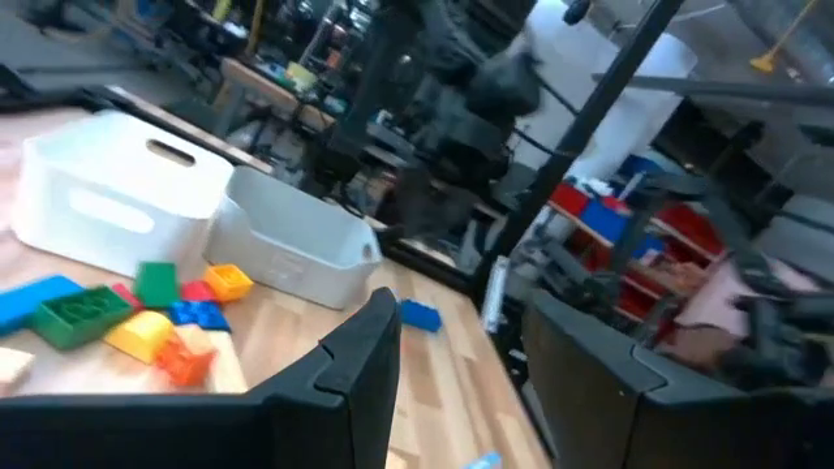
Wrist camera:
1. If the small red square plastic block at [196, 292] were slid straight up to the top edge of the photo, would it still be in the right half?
no
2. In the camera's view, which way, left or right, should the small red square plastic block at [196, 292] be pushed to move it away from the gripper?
left
